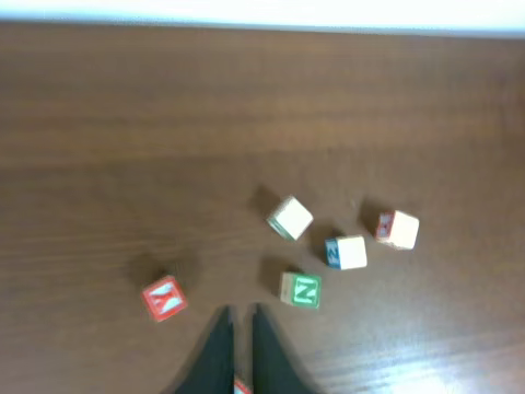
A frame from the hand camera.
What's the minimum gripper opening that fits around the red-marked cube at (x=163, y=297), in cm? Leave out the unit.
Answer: 3.2
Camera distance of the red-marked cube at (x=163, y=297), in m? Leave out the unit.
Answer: 0.320
